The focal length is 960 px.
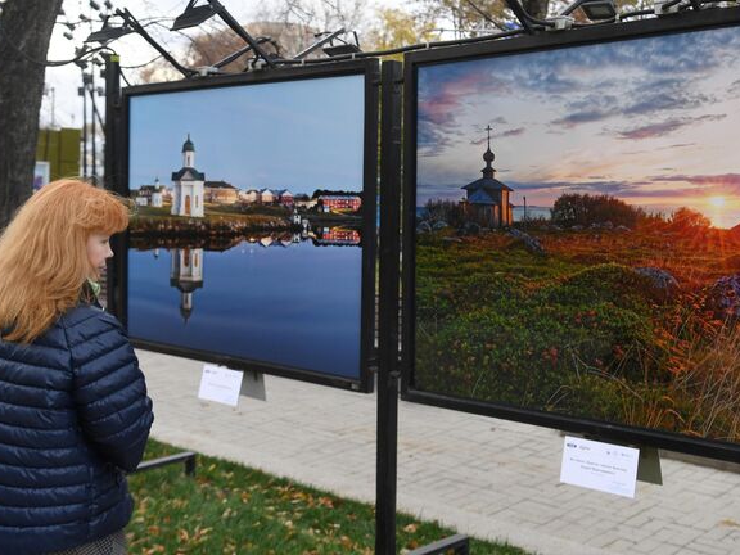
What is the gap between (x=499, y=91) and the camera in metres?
4.00

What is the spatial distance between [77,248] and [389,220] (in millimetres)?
1689

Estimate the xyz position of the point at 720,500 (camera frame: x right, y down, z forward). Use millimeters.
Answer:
(2357, 1501, 6412)

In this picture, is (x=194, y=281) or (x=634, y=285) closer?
(x=634, y=285)

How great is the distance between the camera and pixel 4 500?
2.94 m

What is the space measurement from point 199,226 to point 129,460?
2619 millimetres

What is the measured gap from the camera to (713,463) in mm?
7226

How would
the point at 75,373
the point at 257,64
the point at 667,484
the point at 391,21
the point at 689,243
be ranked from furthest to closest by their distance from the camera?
the point at 391,21 > the point at 667,484 > the point at 257,64 > the point at 689,243 > the point at 75,373

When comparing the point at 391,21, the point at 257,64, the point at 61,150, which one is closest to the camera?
the point at 257,64

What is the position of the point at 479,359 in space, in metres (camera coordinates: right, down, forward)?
(0.48, 0.36, 4.18)

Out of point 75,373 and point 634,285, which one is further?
point 634,285

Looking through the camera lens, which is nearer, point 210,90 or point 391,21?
point 210,90

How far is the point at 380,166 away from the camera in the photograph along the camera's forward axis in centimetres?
449

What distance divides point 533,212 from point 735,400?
3.57 ft

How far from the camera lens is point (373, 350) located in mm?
4599

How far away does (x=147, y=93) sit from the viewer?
19.2 feet

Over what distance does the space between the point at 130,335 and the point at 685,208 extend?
3.72m

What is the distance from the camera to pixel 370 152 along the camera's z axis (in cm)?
446

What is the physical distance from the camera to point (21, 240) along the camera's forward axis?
10.1ft

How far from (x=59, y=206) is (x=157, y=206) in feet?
9.02

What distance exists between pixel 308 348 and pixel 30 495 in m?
2.09

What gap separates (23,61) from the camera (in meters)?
8.18

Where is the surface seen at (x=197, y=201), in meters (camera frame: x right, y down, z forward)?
(-0.99, -0.44, 5.55)
